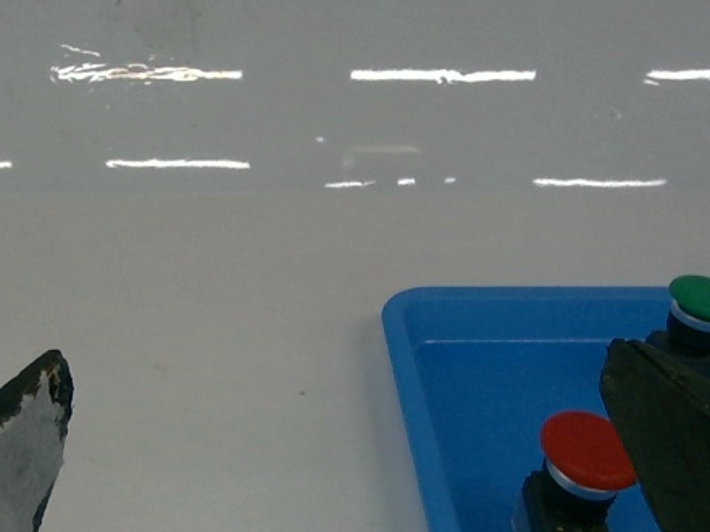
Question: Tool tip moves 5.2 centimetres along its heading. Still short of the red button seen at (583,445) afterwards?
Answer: yes

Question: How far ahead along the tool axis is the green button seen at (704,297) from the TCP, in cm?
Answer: 20.6

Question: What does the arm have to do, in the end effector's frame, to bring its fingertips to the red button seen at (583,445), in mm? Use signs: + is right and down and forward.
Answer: [+109, +138, +104]

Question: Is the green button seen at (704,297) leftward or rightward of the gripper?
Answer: right

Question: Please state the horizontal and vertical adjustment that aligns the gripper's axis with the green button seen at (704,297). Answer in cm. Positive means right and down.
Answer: [+21.6, +14.2]

